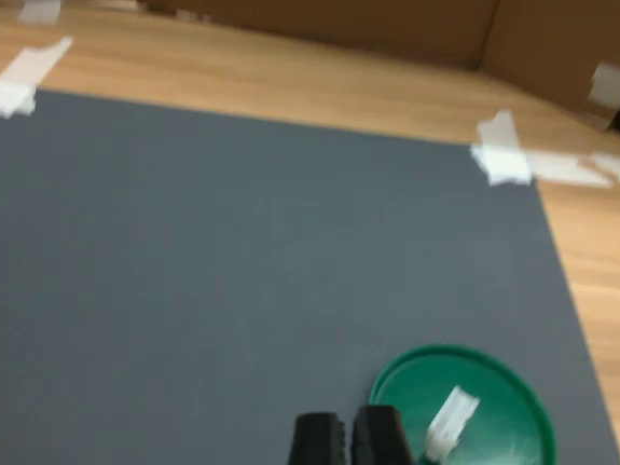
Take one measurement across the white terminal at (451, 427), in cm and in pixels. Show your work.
True size ≈ 1.4 cm
Opposite edges: (434, 417), (461, 433)
Size in the image = √((461 - 434)² + (433 - 417)²) = 31 px
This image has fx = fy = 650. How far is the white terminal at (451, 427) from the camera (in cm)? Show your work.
Distance from the camera = focal length · true size / size in the image = 650 · 1.4 / 31 = 29.4 cm
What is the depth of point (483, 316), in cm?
36.7
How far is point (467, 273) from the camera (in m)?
0.390
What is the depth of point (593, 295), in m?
0.391
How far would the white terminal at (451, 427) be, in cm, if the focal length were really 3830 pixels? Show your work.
Distance from the camera = focal length · true size / size in the image = 3830 · 1.4 / 31 = 173.0 cm
